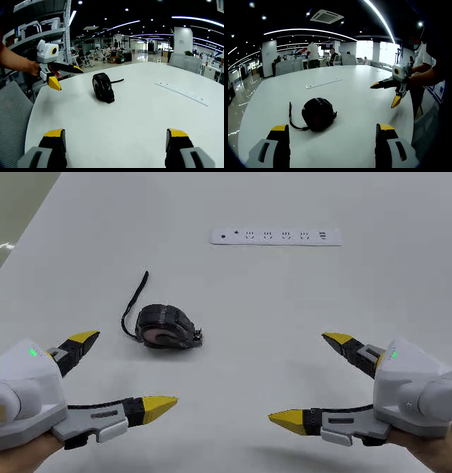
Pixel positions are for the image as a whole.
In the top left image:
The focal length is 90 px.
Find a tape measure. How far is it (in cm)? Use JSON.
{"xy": [102, 87], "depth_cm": 28.8}
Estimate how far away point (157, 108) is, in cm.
25.6
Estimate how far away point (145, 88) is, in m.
0.386
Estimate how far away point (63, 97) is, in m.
0.336
